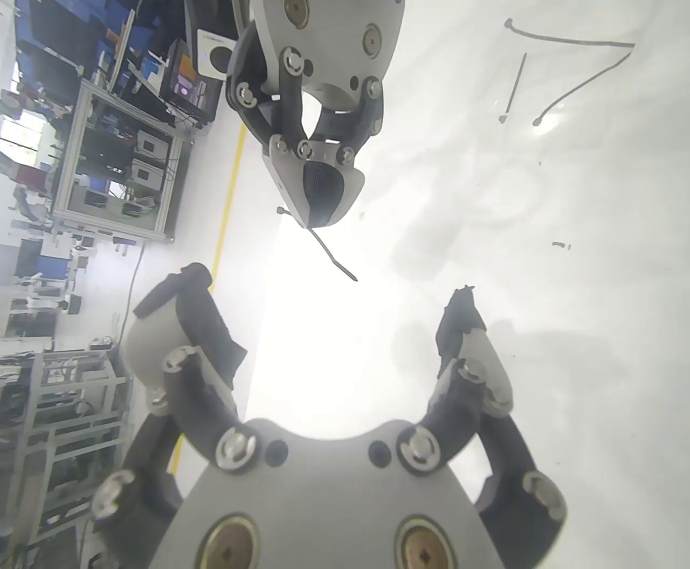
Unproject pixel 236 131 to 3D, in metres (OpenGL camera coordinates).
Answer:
(-0.835, 1.328, -2.117)

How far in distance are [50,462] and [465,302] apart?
14.066ft

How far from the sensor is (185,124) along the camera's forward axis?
262.9 cm

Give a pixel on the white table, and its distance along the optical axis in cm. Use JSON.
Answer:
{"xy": [539, 350], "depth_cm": 20.1}

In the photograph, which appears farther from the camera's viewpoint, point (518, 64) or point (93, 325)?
point (93, 325)

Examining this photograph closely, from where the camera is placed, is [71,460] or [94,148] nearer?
[94,148]

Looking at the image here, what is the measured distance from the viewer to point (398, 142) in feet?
1.04

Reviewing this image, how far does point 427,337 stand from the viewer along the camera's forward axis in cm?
26.0

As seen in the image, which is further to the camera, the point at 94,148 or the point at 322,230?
the point at 94,148

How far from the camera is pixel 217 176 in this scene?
7.396 feet

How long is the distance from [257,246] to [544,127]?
1.65 m

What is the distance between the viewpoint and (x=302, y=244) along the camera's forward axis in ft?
1.37

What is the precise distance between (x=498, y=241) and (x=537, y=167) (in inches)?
2.82

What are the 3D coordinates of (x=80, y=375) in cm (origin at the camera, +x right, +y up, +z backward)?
(-312.5, -116.0, -299.0)

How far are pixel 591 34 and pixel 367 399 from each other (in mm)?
409

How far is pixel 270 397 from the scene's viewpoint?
1.368 feet

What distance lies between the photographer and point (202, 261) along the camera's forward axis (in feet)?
7.35

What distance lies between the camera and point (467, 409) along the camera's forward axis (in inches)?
2.85

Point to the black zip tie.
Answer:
[329, 253]
